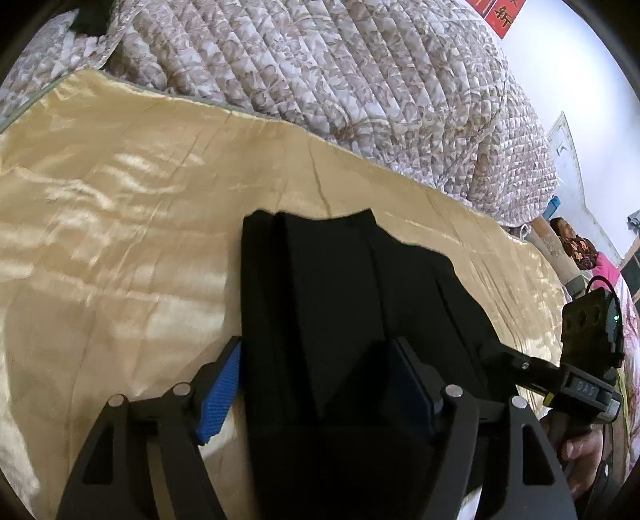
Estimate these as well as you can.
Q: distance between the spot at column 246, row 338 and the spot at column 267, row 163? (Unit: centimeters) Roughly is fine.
Close to 19 cm.
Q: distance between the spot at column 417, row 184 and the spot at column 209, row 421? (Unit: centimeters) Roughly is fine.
Close to 48 cm.
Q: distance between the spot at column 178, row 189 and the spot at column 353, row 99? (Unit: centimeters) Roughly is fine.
Close to 34 cm.
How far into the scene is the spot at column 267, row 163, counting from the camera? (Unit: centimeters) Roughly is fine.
Depth: 24 cm.
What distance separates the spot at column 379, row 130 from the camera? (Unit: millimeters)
Maybe 391 mm.
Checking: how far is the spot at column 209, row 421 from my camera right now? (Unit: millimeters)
Roughly 64 mm from the viewpoint.
